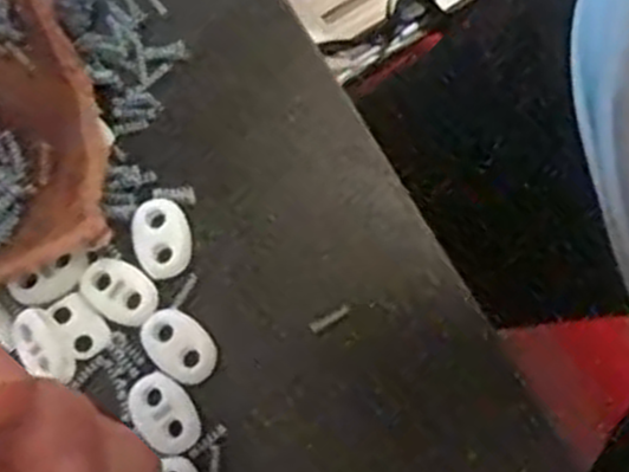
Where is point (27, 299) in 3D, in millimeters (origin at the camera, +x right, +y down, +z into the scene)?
(-78, 18, 271)

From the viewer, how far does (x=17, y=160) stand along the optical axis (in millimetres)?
281

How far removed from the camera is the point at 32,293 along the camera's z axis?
10.68 inches

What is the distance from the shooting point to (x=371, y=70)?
76.2 cm

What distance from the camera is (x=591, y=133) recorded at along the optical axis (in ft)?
1.35

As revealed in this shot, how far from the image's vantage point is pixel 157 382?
0.26 metres

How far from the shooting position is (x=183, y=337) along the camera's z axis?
0.857 ft

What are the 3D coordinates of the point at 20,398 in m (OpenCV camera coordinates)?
(-0.058, 0.032, 0.195)

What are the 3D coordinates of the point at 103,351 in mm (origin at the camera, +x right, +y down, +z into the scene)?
(-57, 32, 268)

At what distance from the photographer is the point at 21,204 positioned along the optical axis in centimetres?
27.7

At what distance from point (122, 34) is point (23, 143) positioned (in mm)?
43

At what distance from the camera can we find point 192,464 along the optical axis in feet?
0.83

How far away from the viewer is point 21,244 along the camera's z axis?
27.1 centimetres
